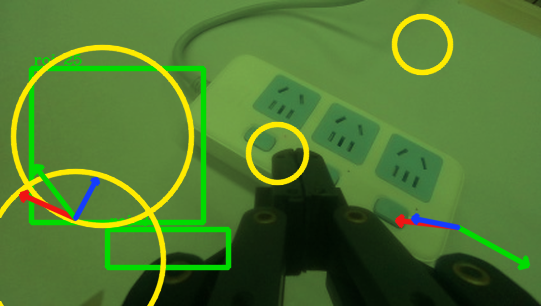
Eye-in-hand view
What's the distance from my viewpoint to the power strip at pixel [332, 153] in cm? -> 16.4 cm
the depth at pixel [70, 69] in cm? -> 21.4 cm
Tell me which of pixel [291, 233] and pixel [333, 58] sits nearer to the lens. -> pixel [291, 233]
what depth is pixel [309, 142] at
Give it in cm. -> 16.7 cm
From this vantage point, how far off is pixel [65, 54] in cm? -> 22.0 cm
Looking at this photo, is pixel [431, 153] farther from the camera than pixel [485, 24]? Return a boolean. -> false
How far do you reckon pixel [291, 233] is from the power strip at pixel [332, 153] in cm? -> 9.1 cm
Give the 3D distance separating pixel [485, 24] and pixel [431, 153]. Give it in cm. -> 20.3 cm
